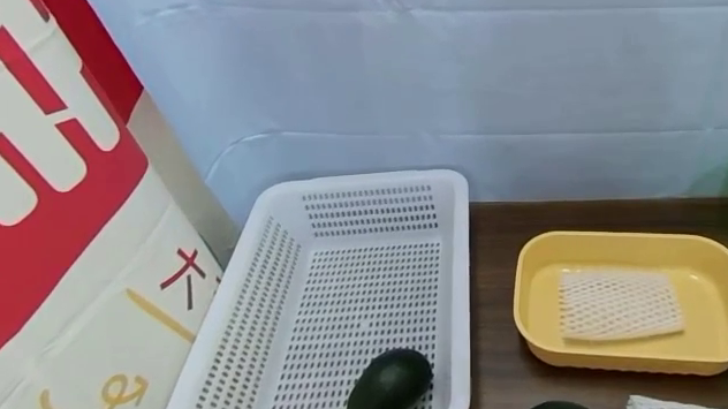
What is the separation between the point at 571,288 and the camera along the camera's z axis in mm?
616

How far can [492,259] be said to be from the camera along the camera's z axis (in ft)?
2.33

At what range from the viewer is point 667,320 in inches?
22.66

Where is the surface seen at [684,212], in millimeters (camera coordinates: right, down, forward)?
(428, 20, 679)

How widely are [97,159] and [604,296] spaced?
526 millimetres

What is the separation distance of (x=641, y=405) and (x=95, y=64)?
585 mm

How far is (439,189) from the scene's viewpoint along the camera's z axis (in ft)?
2.39

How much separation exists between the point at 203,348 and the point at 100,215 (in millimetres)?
175

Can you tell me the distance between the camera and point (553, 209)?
2.393ft

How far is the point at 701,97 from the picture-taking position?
0.56 meters

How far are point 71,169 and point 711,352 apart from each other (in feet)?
2.12

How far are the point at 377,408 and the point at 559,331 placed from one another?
0.21m

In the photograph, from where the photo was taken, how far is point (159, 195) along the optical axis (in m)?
0.66

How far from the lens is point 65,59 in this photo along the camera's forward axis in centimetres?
53.3

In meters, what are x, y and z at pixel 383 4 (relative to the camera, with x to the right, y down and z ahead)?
(0.016, -0.225, 0.547)

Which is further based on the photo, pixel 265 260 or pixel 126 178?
pixel 265 260

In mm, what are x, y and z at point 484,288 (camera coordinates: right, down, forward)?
(151, 117, 696)

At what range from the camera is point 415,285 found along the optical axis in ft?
2.40

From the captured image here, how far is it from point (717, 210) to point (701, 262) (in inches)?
5.38

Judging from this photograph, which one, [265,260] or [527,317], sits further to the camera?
[265,260]
